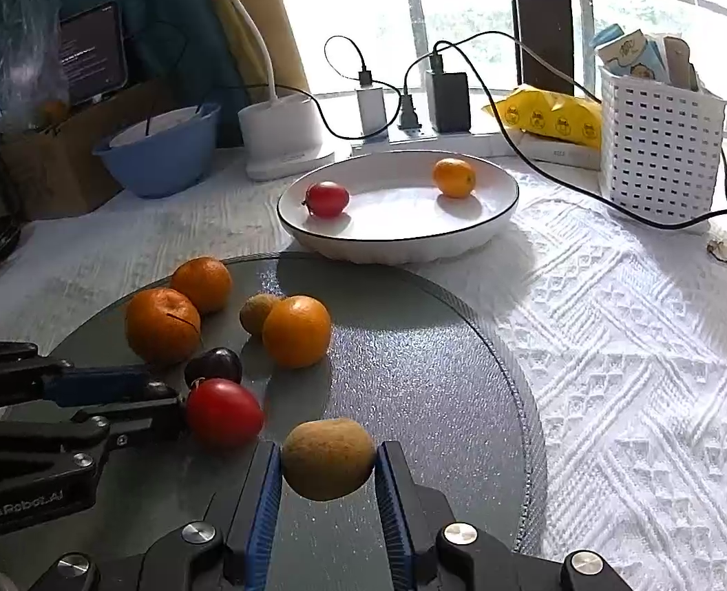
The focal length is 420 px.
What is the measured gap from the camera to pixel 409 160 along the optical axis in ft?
1.210

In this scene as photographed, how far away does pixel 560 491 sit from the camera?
13.6cm

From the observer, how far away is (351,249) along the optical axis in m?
0.245

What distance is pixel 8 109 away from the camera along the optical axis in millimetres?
408

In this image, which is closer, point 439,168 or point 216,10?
point 439,168

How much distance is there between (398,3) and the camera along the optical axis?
153.8 cm

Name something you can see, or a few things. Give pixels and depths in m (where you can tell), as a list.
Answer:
- small tomato [328, 197]: 0.314 m
- white plate [499, 203]
- small orange [453, 175]: 0.316 m
- kiwi [328, 457]: 0.107 m

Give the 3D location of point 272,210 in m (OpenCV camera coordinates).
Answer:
(-0.081, -0.078, 0.375)

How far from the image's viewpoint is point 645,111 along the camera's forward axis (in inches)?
9.22

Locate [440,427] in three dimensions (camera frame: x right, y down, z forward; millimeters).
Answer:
(32, 54, 168)

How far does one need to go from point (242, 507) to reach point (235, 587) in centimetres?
2.1

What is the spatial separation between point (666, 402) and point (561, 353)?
0.197 feet

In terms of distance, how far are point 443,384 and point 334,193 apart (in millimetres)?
183

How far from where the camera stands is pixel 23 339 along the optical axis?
10.45 inches

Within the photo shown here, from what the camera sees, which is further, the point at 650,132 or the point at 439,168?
the point at 439,168

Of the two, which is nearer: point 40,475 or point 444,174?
point 40,475

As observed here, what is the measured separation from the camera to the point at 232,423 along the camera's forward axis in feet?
0.521

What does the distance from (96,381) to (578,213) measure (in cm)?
34.1
